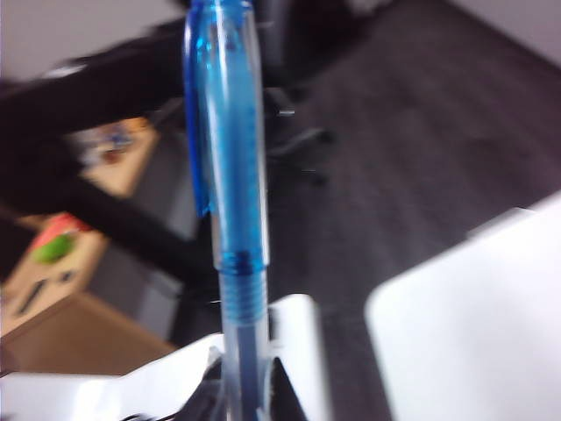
Comparing point (361, 189) and point (112, 61), the smaller distance from the camera belongs to point (112, 61).
From point (361, 189) to point (444, 99) it is 0.58 metres.
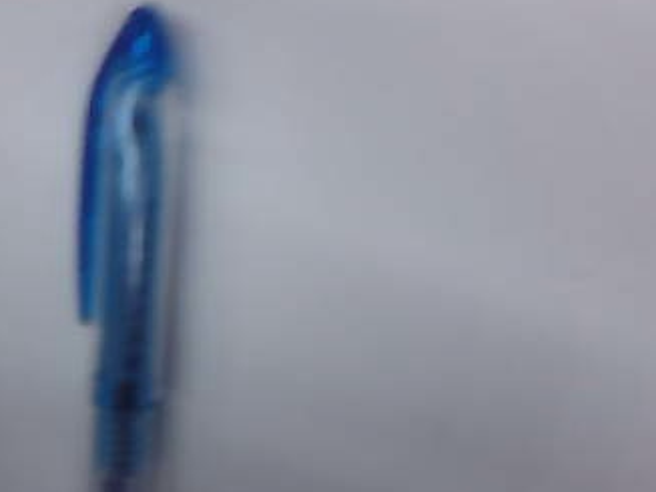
From point (95, 75) to point (508, 414) it is 0.09 metres.
